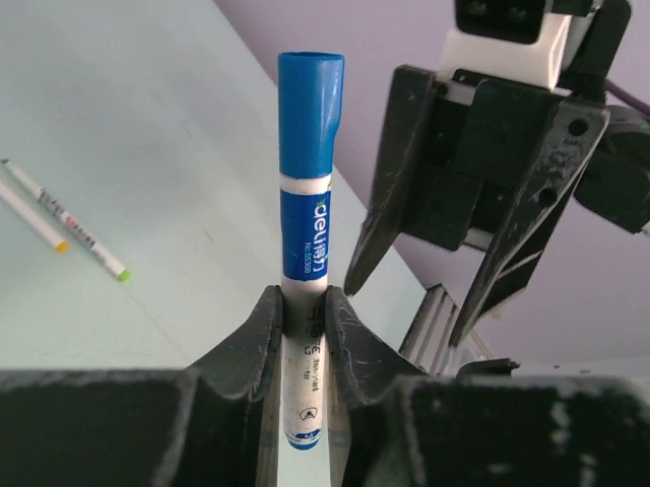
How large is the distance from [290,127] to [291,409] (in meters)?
0.10

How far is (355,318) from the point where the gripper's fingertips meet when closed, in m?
0.04

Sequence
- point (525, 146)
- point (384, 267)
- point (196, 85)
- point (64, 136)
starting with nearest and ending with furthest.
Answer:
point (525, 146), point (64, 136), point (196, 85), point (384, 267)

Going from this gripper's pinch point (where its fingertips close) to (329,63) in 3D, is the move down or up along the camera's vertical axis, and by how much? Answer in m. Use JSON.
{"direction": "up", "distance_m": 0.062}

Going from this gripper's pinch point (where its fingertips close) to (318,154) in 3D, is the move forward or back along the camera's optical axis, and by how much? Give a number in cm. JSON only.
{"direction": "back", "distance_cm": 3.5}

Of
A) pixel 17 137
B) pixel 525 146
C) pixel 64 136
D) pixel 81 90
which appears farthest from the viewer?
pixel 81 90

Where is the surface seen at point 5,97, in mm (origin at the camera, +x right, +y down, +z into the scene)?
(-272, -124, 361)

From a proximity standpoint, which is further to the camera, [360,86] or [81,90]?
[360,86]

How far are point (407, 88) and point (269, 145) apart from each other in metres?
0.41

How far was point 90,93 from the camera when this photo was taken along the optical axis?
1.405 ft

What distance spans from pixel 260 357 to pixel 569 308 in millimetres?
746

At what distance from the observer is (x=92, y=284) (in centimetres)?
34.3

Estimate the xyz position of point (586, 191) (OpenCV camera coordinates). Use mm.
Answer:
(162, -32, 273)

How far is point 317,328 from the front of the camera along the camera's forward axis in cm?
13.9

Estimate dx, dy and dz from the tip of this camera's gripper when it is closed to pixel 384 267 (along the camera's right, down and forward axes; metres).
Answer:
(0.098, 0.019, 0.532)

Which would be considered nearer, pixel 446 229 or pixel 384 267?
pixel 446 229

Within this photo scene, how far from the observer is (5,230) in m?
0.31

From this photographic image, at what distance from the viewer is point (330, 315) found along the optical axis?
0.376 ft

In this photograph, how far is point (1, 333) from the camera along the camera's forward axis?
0.930 ft

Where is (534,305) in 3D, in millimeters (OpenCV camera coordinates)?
(346, 103, 728)

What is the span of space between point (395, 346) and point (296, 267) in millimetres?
504

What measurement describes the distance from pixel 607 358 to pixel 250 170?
0.64 meters

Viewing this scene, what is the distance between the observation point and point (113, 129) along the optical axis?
429mm

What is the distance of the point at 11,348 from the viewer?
283 mm

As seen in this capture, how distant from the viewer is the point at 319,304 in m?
0.14

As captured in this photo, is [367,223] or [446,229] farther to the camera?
[446,229]
